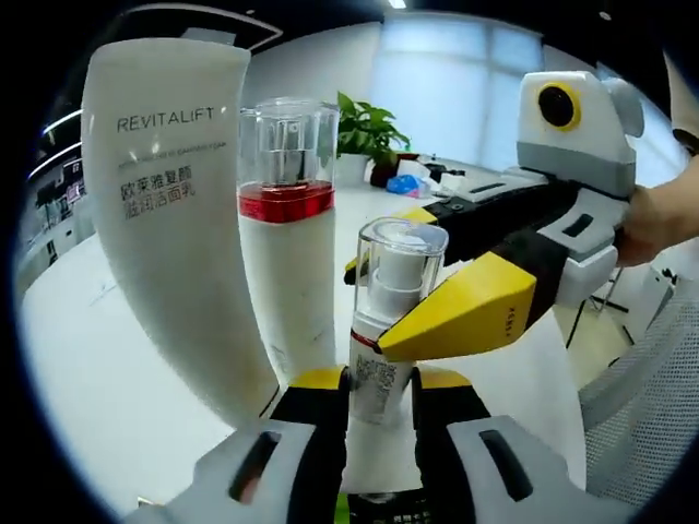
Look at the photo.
[INFO] farther from camera (the surface at [473, 198] vs the surface at [388, 177]): surface at [388, 177]
[INFO] the surface at [327, 290] range from camera (centimeters): 11.4
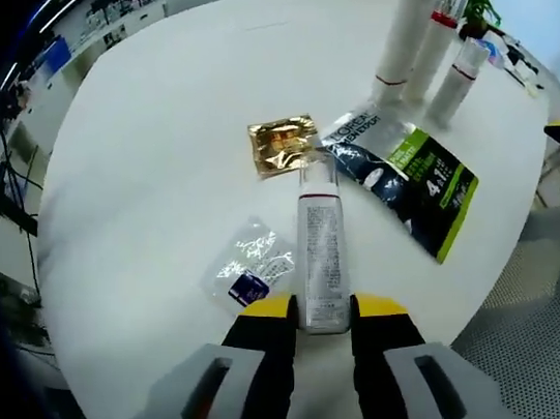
[INFO] farther from camera (the surface at [181, 102] vs the surface at [360, 172]): surface at [181, 102]
[INFO] the surface at [462, 174] range from camera (centimeters): 16.7
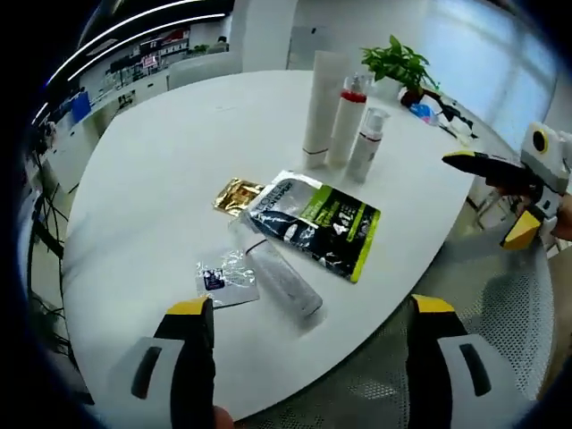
[INFO] farther from camera (the surface at [284, 169] vs the surface at [297, 322]): surface at [284, 169]
[INFO] the surface at [223, 256] range from camera (centimeters): 19.2
